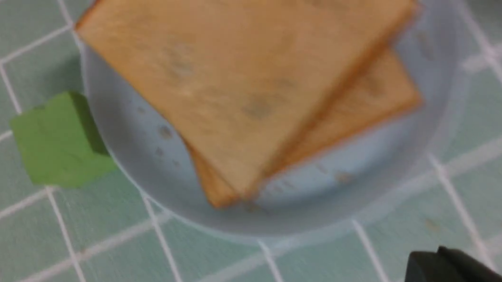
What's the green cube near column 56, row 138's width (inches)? 1.6 inches
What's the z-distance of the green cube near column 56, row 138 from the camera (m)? It's about 0.212 meters away.
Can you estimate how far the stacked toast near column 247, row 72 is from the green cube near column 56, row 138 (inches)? Estimated: 3.9 inches.
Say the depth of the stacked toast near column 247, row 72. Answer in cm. Around 19.8 centimeters.
